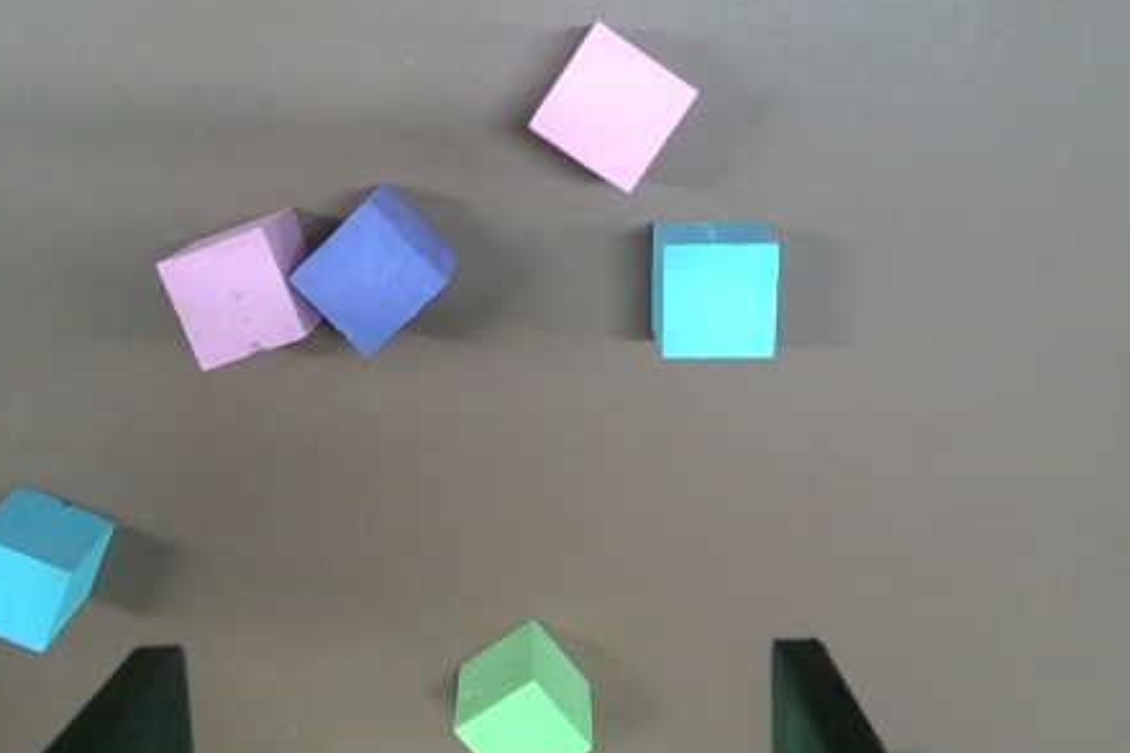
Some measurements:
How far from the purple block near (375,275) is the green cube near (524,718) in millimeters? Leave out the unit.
277
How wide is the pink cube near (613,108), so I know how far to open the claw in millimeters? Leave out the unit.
60
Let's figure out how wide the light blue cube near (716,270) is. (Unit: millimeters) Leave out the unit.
63
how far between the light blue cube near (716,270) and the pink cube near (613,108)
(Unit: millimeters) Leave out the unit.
96
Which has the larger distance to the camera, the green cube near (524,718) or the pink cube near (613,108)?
green cube
